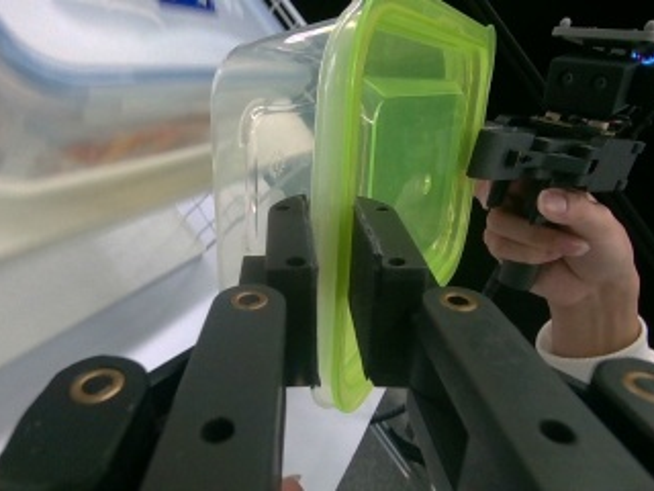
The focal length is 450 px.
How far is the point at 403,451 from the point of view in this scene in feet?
5.11

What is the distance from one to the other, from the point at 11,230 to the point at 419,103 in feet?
1.10

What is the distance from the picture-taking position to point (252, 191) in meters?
0.16

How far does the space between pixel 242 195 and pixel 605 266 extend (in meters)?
0.27

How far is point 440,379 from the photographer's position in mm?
75

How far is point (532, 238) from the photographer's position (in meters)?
0.30

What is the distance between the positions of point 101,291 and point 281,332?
1.204 ft

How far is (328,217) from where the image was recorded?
109mm

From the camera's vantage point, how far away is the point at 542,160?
239mm

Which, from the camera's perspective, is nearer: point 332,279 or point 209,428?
point 209,428

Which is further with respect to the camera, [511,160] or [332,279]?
[511,160]

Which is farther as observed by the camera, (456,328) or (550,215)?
(550,215)

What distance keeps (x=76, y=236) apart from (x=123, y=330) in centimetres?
9.5

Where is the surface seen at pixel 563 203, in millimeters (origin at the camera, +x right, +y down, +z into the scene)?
(135, -24, 264)

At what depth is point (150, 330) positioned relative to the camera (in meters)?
0.41

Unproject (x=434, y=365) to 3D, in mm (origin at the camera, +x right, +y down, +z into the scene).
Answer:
(17, 19, 71)

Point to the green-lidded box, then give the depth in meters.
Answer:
(397,154), 0.199 meters

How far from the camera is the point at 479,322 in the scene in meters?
0.07
